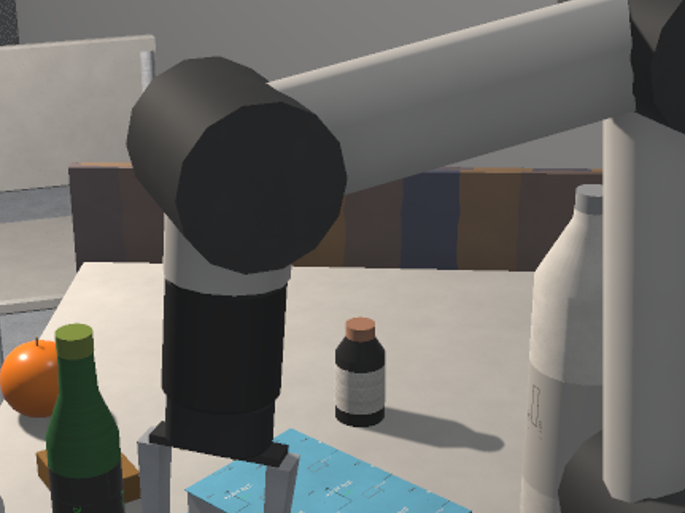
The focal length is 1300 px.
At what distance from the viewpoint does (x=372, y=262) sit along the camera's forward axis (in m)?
1.702

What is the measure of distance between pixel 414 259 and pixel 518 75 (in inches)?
37.24

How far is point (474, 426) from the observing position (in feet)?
4.388

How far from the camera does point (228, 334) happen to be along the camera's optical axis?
2.460 ft

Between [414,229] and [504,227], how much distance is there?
0.114 meters

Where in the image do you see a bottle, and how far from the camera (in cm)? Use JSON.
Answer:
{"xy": [359, 375], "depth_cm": 130.9}

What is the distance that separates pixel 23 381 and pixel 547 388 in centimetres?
52.9

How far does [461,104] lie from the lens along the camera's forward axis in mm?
751

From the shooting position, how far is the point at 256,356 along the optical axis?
0.761 meters

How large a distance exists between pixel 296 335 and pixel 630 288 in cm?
70.3

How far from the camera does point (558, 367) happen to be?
1.101 m

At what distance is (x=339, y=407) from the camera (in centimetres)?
133.6

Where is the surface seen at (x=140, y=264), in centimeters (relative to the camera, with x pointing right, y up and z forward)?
(-26.8, -1.1, 171.4)

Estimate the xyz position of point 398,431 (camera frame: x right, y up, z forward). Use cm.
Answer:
(5.6, -17.7, 132.7)

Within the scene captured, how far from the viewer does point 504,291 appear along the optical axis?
164.0 centimetres
